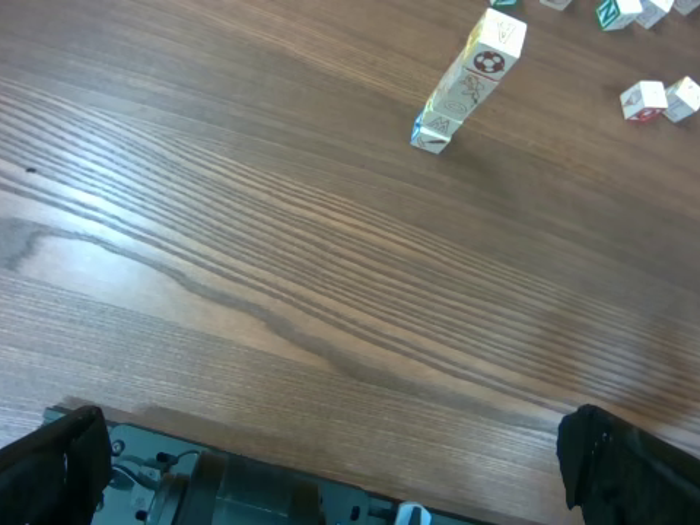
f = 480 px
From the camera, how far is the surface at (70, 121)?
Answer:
39.5 cm.
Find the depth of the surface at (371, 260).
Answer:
42.8 cm.
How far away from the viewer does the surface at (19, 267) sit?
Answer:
36.4 cm.
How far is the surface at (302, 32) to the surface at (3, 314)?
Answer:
35.8 cm.
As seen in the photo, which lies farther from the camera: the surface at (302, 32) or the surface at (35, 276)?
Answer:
The surface at (302, 32).
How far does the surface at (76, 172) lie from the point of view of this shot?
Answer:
38.7 cm.
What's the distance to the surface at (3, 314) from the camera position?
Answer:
35.5 cm.
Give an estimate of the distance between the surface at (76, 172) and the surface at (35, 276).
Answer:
9.0 cm.
